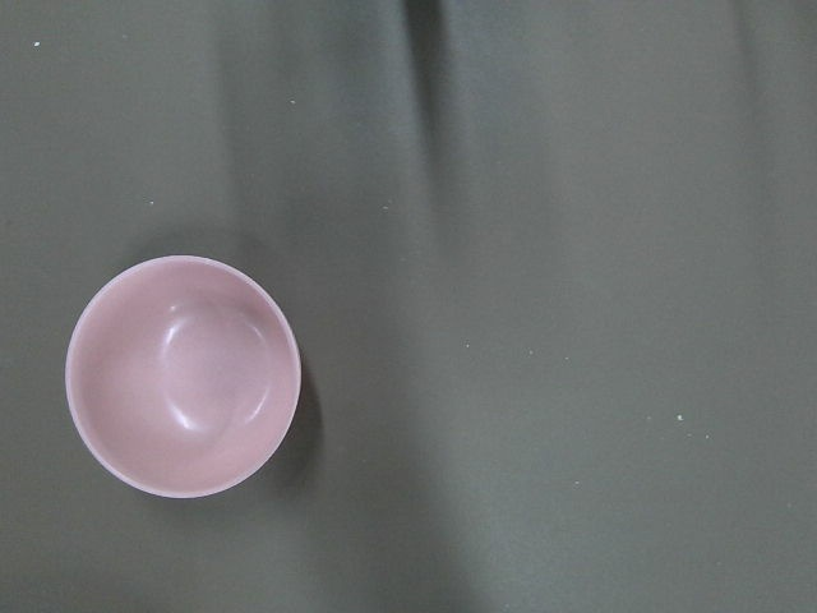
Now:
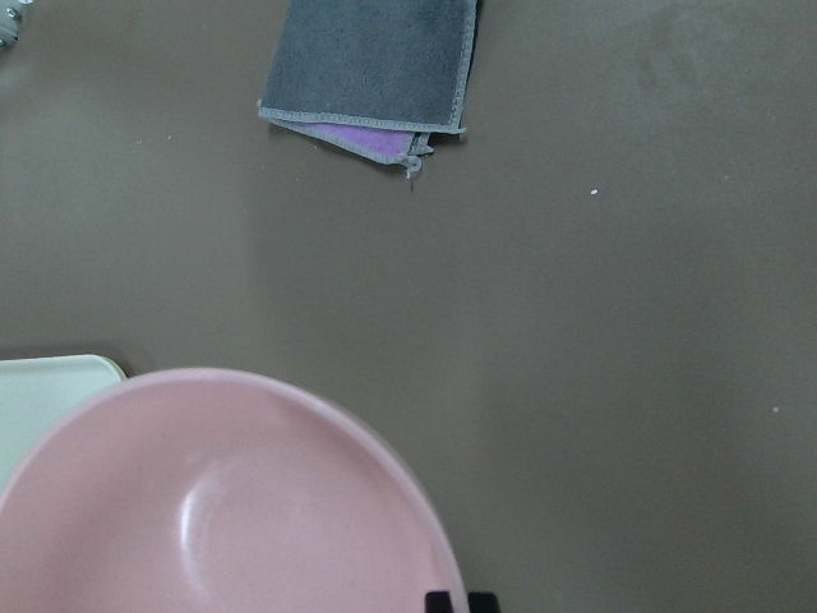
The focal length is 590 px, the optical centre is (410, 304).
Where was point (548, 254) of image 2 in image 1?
[5, 89]
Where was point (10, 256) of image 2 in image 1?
out of view
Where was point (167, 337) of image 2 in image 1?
out of view
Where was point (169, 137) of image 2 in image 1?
out of view
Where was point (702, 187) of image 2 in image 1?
[111, 39]
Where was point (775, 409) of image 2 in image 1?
[154, 201]
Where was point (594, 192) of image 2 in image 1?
[38, 40]
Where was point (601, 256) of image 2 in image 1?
[43, 90]
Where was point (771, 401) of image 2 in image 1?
[151, 196]
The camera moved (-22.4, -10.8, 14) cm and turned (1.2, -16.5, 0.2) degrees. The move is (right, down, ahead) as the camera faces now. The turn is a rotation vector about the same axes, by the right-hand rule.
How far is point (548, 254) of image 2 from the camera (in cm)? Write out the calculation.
Match in image 1: (5, 89)
Lens distortion: small
Corrected for the turn = (5, 89) rotated by (-1.2, 16.5, -0.2) degrees = (220, 131)
Shift in x = 220 − 548 = -328 px
Pixels from centre = 220 − 410 = -190 px
Depth = (focal length × move right − pixels from centre × move ahead) / shift = (590 × (-22.4) − (-190) × 14) / (-328) = (-13216 − (-2660)) / (-328) = -10556 / (-328) = 32.2 cm
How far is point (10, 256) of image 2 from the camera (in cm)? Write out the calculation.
Match in image 1: out of view, so can't triangulate
Depth by eye ≈ 47.1 cm
